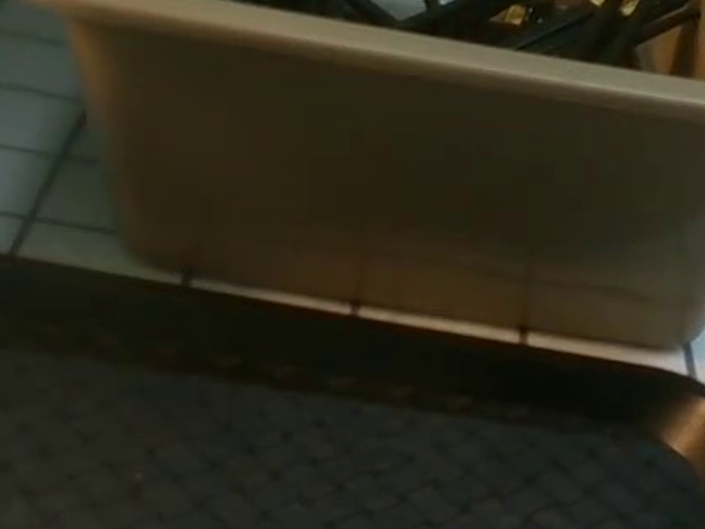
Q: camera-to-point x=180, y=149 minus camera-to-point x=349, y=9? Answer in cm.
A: -19.7 centimeters
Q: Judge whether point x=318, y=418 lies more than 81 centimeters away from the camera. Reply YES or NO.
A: NO
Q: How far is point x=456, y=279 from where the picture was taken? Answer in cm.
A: 42.1 centimeters
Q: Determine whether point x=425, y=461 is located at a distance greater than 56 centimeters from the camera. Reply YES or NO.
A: NO
